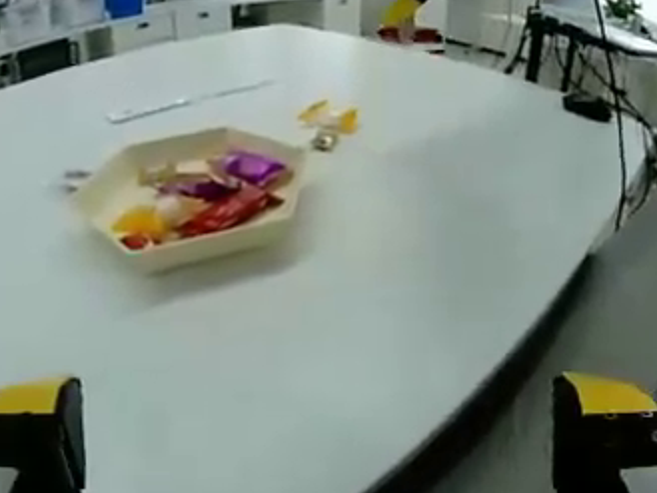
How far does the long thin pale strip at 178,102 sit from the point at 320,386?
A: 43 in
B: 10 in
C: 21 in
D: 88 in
C
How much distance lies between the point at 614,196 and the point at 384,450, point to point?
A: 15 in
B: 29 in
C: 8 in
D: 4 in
A
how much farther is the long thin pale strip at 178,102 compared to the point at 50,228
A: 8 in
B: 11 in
B
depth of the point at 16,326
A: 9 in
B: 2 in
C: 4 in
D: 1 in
A
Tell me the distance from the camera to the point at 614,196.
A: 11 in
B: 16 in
B
